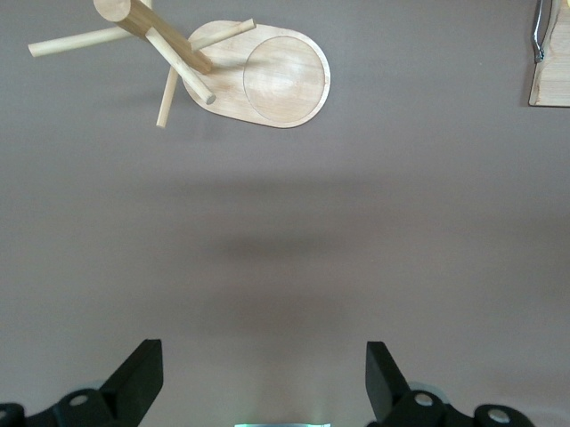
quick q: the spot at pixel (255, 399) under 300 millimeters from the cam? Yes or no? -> no
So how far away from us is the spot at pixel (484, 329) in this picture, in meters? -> I'd estimate 0.639 meters.
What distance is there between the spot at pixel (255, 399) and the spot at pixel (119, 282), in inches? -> They're about 13.4 inches apart.
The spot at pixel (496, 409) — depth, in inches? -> 3.8 inches or so.
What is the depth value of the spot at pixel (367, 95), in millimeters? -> Depth: 518 millimeters.
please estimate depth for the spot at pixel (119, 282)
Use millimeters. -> 592 millimeters or so.
